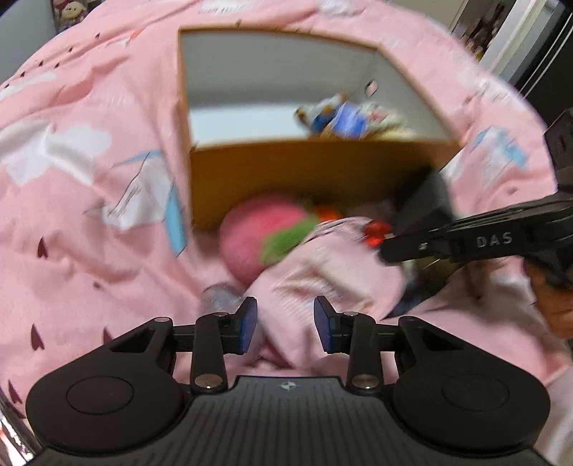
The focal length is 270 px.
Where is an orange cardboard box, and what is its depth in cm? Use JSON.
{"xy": [308, 172], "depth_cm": 21.6}
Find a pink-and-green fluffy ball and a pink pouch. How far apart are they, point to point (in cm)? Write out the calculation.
Pink-and-green fluffy ball: at (261, 233), depth ~ 20.7 cm
Pink pouch: at (322, 272), depth ~ 18.5 cm
Gap in the image plane ~ 5.3 cm
Depth gap = 20.7 - 18.5 = 2.2 cm
Total distance = sqrt(gap in the image plane**2 + depth gap**2) = sqrt(5.3**2 + 2.2**2) = 5.7 cm
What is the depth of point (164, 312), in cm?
18.7
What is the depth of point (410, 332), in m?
0.080
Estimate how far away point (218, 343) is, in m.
0.077
